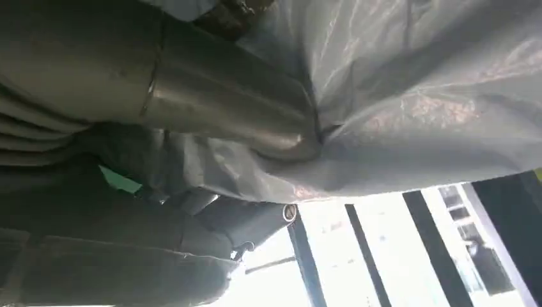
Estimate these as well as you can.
What is the distance between the surface at (497,221) and the surface at (518,212), measured point to point (cm)? A rough figure will do. Say it as you would aloud.

three centimetres

Depth reading at the surface at (497,221) (cm)? A rough figure will do. Say it as you would aloud.

thirty-four centimetres

Find the depth of the surface at (518,227). [cm] A rough figure will do. Say it as you would aloud.

thirty-four centimetres

Work out how far the surface at (484,195) is from the camera's viewpoint. [cm] A rough figure will do. Say it as you would aloud.

thirty-five centimetres

Between the surface at (491,191) and the surface at (494,214), what's the distance (cm)? A rough figure will do. Say it as you would aloud.

three centimetres

Distance from camera to the surface at (491,191): does it exceed 80 centimetres? (Y/N)

N

Can you tell how far the surface at (494,214) is from the camera (cm)? A rough figure will do. Say it as you would aloud.

thirty-four centimetres

Tell me how far into the scene the surface at (518,212) sits, measured from the camera. [cm] A rough figure will do. Say it as you would aloud.

thirty-four centimetres

